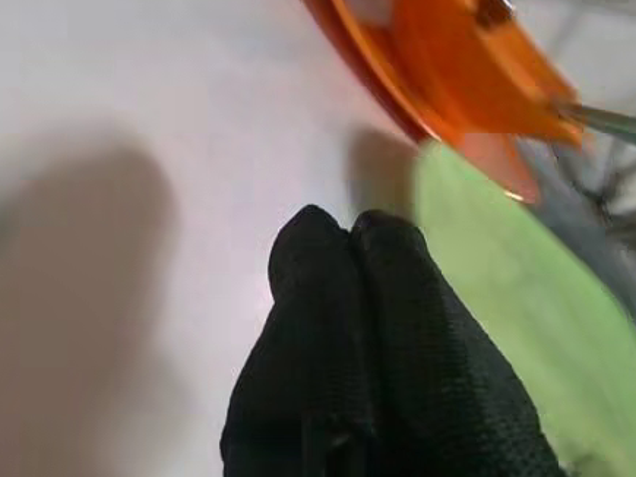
Pick the farther one: the point at x=506, y=73 or the point at x=148, y=420.
the point at x=506, y=73
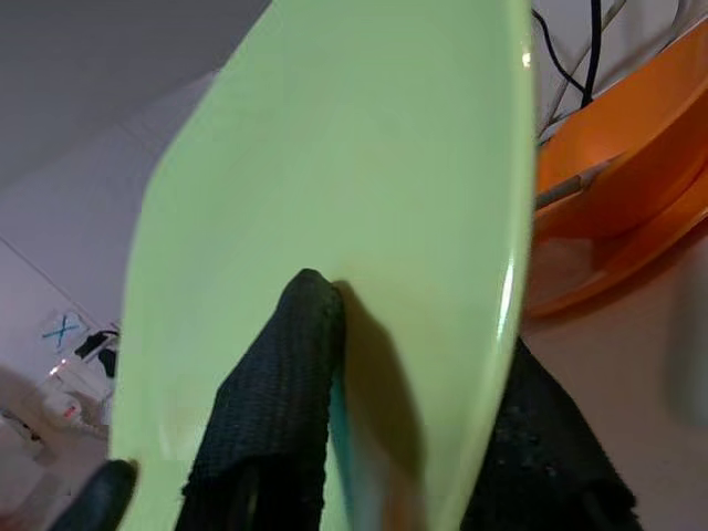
Pick the farther one: the point at x=664, y=250 or the point at x=303, y=365.
the point at x=664, y=250
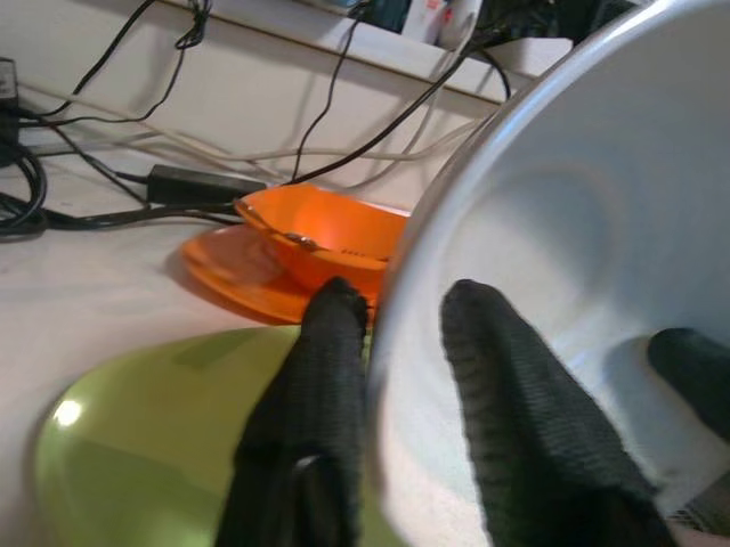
Pick the farther one: the point at x=90, y=261 or the point at x=193, y=32.
the point at x=193, y=32
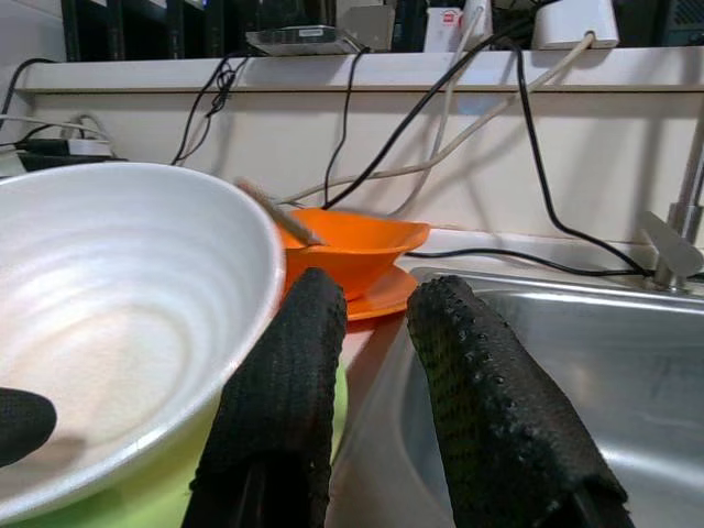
Pick the farther one: the point at x=552, y=353 or the point at x=330, y=157.
the point at x=330, y=157
